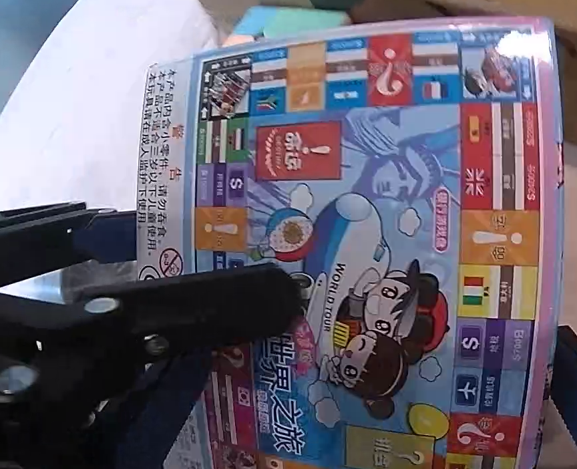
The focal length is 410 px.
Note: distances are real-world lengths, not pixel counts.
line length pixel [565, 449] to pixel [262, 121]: 15.3 centimetres
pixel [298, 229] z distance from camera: 10.9 centimetres
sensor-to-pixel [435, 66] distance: 8.9 centimetres
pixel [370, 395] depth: 10.2 centimetres
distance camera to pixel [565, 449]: 11.1 centimetres
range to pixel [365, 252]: 10.0 centimetres
